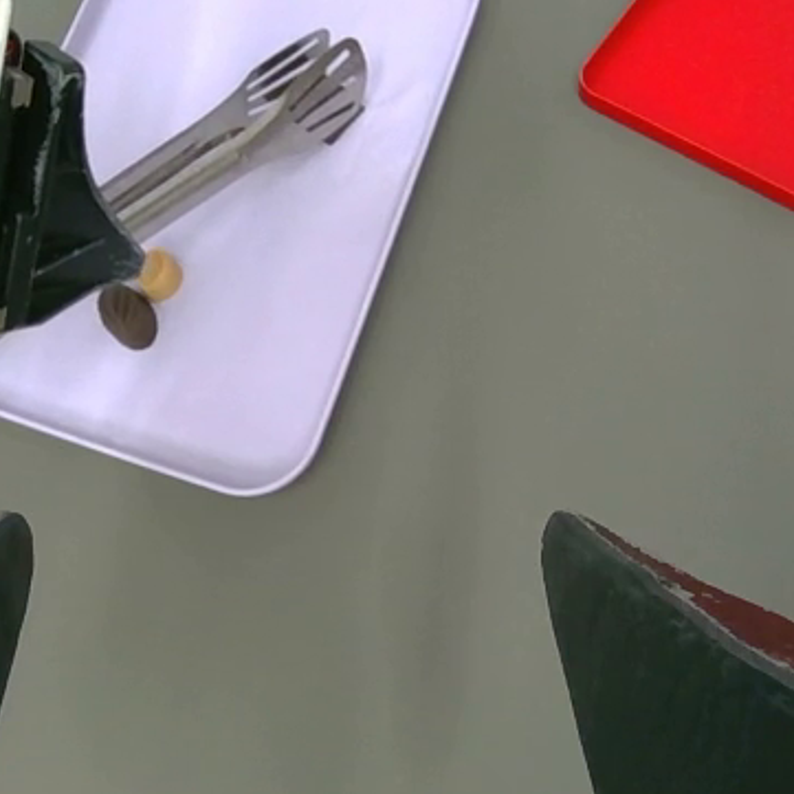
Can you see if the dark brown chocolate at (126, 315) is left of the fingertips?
Yes.

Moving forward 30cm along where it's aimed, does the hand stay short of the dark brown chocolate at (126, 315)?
No.

